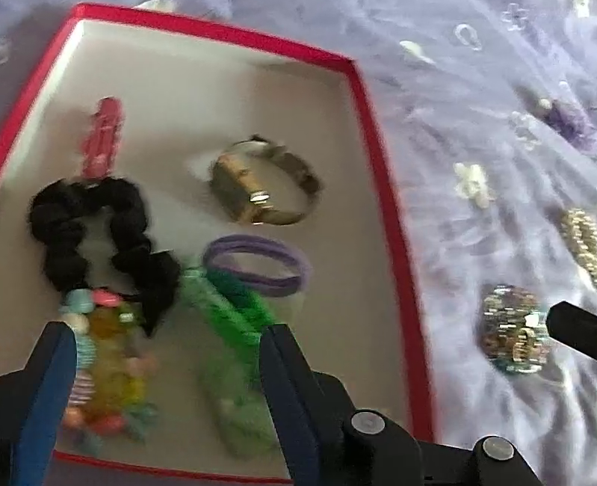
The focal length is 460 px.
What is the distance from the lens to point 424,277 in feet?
0.887

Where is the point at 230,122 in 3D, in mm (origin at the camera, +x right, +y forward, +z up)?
(-41, 280, 75)

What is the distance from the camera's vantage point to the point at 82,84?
9.96 inches

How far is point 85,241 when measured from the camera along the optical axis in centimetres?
18.9

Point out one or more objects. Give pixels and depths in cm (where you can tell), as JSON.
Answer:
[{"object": "red tray", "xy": [382, 174], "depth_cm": 27.3}, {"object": "beaded bracelet", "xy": [106, 368]}]

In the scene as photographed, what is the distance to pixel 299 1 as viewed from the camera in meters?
0.373

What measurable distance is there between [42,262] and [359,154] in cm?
20.4

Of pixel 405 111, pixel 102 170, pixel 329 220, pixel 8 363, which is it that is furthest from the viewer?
pixel 405 111

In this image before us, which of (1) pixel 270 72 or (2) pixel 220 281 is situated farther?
(1) pixel 270 72

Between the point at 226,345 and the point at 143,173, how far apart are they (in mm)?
110

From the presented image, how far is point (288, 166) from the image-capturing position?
274 mm

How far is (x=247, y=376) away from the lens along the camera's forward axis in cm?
17.6

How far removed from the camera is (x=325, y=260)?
24.7 cm

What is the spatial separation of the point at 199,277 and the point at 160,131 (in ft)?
0.370

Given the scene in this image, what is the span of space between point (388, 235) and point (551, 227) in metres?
0.211

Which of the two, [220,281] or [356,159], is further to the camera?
[356,159]

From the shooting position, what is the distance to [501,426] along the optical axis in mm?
227

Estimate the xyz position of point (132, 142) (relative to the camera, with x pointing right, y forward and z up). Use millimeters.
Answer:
(-92, 243, 57)
